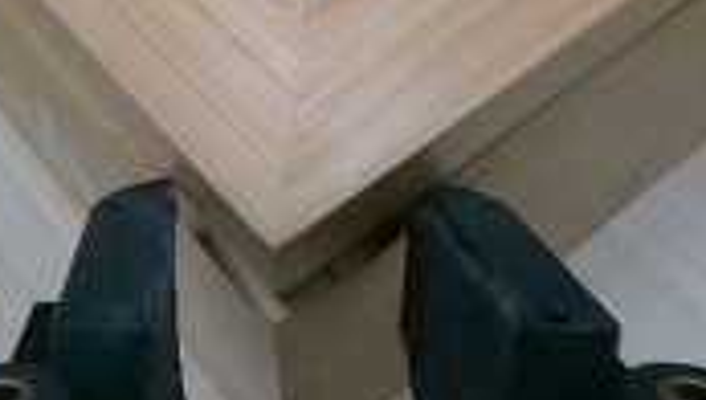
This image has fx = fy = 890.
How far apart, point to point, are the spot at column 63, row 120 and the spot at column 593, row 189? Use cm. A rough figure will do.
Around 9 cm, point to point.
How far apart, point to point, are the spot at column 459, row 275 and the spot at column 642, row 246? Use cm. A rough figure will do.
Around 12 cm, point to point.
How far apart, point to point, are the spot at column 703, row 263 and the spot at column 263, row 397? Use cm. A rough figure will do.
Around 11 cm, point to point.
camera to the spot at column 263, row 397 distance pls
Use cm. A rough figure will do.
Looks like 12 cm.
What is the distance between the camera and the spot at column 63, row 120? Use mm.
Roughly 134 mm from the viewpoint.
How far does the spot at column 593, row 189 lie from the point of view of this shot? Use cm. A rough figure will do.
16 cm or so.
